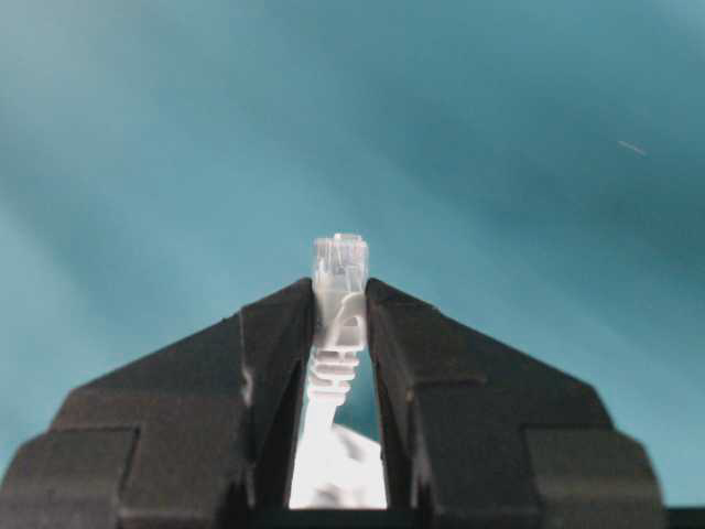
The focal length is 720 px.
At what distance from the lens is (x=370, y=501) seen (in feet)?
0.659

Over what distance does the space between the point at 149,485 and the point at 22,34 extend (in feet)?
0.708

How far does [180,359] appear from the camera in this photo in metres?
0.092

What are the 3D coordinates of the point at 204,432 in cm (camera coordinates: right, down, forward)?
(-1.5, 1.6, 7.4)

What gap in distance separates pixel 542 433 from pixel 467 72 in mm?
164

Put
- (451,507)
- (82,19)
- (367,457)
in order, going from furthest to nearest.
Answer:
(82,19) → (367,457) → (451,507)

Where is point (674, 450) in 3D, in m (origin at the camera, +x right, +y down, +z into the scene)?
(0.095, 0.051, 0.207)

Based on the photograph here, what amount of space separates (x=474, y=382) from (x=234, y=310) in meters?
0.148

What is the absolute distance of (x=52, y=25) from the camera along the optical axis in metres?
0.236

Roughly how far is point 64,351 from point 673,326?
0.617ft

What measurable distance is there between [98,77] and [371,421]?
14.1cm

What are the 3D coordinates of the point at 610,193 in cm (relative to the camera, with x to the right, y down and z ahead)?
(7.8, -2.4, 21.2)

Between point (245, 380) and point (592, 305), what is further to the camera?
point (592, 305)

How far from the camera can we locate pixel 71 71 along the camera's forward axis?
234 mm

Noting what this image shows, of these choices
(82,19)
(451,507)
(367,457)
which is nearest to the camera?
(451,507)

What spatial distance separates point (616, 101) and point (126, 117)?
0.501 feet

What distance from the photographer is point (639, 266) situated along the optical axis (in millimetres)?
210

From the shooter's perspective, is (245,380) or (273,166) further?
(273,166)

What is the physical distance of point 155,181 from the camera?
229mm

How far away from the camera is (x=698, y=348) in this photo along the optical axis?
0.207 metres

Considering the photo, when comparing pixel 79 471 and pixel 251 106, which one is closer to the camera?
pixel 79 471

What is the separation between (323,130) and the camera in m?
0.223

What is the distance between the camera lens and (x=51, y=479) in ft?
0.223
